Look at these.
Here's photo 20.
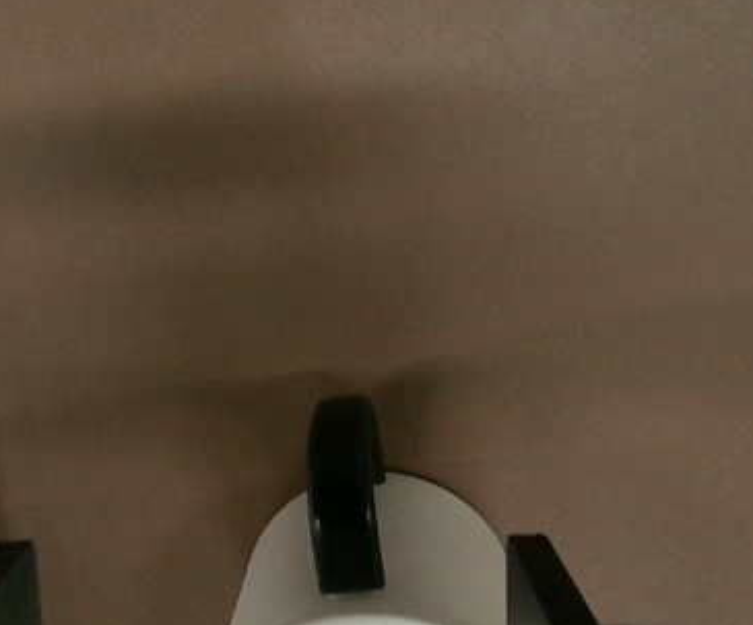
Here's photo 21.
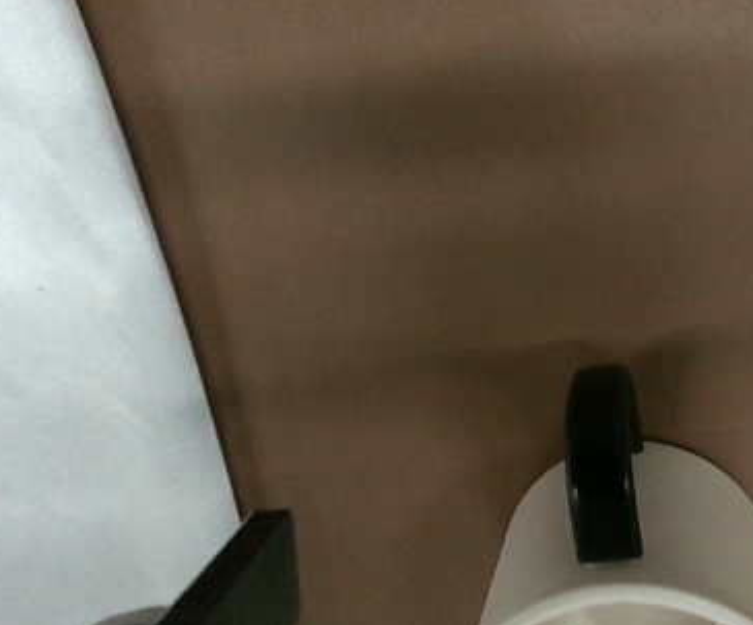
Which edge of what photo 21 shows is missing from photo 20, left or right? Left
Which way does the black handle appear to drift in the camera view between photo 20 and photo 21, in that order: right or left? Right
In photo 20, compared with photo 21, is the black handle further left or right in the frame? Left
